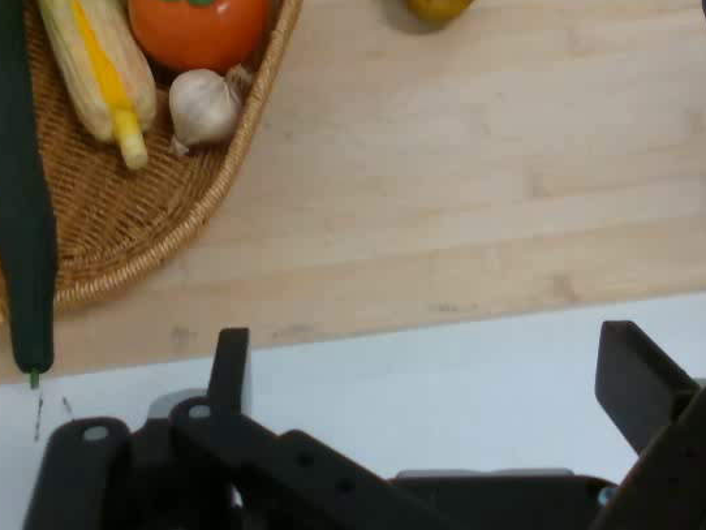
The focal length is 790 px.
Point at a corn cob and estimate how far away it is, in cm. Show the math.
Position in the image: (106, 70)
Edges: (60, 66), (132, 38)
Size in pixels = sqrt((132 - 60)**2 + (66 - 38)**2) = 77 px
Physical size ~ 4.8 cm
Distance = focal length * physical size / size in pixels = 790 * 4.8 / 77 = 49.2 cm
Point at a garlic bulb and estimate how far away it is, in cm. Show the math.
Position in the image: (205, 102)
Edges: (208, 70), (211, 143)
Size in pixels = sqrt((211 - 208)**2 + (143 - 70)**2) = 73 px
Physical size ~ 4.5 cm
Distance = focal length * physical size / size in pixels = 790 * 4.5 / 73 = 48.7 cm
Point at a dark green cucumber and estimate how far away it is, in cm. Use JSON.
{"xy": [16, 194], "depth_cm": 45.8}
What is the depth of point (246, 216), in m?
0.514
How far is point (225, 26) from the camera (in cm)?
48.6
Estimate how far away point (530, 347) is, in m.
0.477
